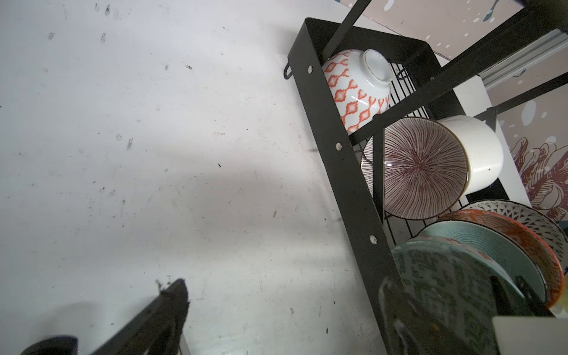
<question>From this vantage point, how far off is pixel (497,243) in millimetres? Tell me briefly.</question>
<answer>202 millimeters from the camera.</answer>
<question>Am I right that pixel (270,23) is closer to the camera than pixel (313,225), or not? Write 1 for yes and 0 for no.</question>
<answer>0</answer>
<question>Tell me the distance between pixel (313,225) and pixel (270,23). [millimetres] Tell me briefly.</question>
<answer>Somewhere around 296 millimeters.</answer>
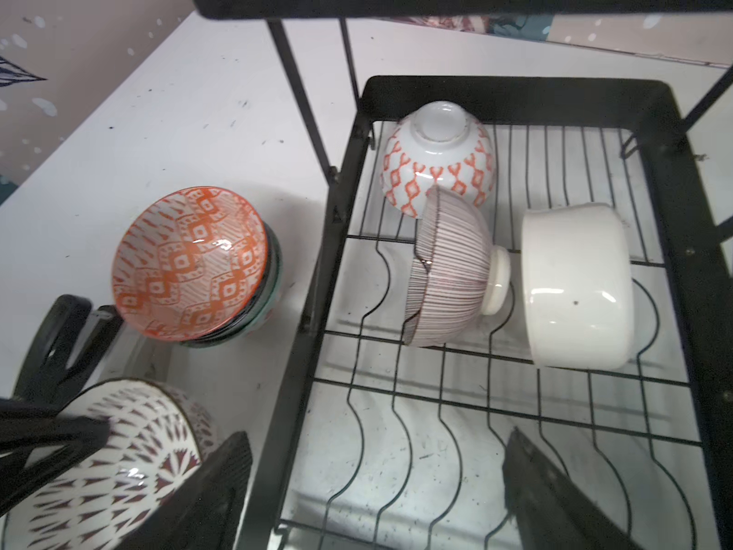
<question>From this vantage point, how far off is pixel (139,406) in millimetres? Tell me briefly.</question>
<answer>186 millimeters from the camera.</answer>
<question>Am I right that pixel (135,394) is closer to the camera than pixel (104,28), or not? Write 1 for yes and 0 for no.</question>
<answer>1</answer>
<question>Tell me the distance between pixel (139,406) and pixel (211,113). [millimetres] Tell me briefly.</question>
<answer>Somewhere around 394 millimeters.</answer>
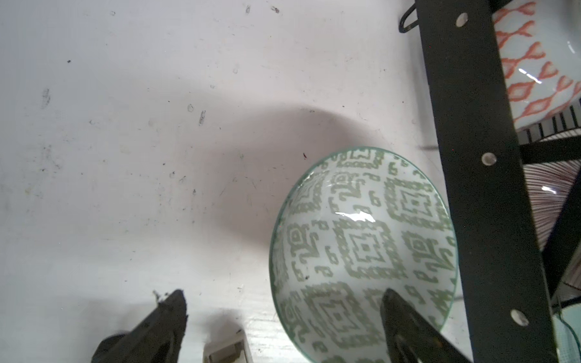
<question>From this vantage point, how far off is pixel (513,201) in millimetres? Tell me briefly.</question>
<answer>138 millimeters from the camera.</answer>
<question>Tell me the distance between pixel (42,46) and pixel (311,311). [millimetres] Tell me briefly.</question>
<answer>Somewhere around 243 millimeters.</answer>
